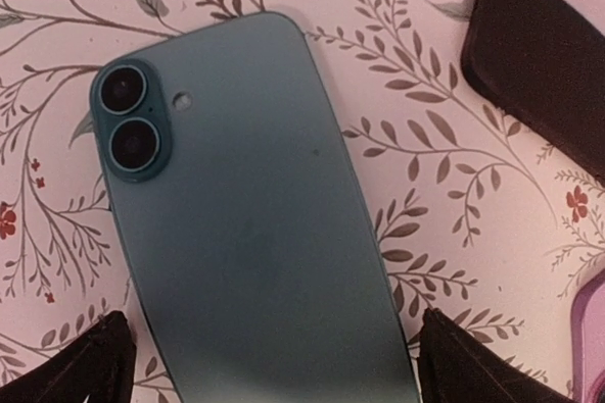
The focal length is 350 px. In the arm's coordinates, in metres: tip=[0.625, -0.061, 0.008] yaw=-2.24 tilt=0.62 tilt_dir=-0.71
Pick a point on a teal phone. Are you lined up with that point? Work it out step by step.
Teal phone: at (261, 281)
Spot straight below the gripper: (275, 335)
Error right in the image ≈ -0.004 m
Error up in the image ≈ 0.017 m
Image right, in the arm's axes = (cos(yaw), sin(yaw)) = (cos(-2.24), sin(-2.24)) = (-0.620, -0.784)
Image up, in the arm's axes = (-sin(yaw), cos(yaw)) = (0.784, -0.620)
Move = error right * image right + error up * image up = -0.004 * (-0.620, -0.784) + 0.017 * (0.784, -0.620) = (0.016, -0.007) m
Target = tip + move = (0.625, -0.061) + (0.016, -0.007) = (0.641, -0.068) m
Length of the move = sqrt(0.016^2 + (-0.007)^2) = 0.017 m
Lined up (within 0.02 m)? 0.017 < 0.02, so yes
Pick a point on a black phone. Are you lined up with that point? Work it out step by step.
Black phone: at (533, 56)
Spot straight below the gripper: (275, 335)
Error right in the image ≈ 0.101 m
Error up in the image ≈ 0.093 m
Image right, in the arm's axes = (cos(yaw), sin(yaw)) = (cos(-2.24), sin(-2.24)) = (-0.620, -0.784)
Image up, in the arm's axes = (-sin(yaw), cos(yaw)) = (0.784, -0.620)
Move = error right * image right + error up * image up = 0.101 * (-0.620, -0.784) + 0.093 * (0.784, -0.620) = (0.010, -0.137) m
Target = tip + move = (0.625, -0.061) + (0.010, -0.137) = (0.635, -0.198) m
Length of the move = sqrt(0.010^2 + (-0.137)^2) = 0.137 m
Lined up (within 0.02 m)? 0.137 >= 0.02, so no
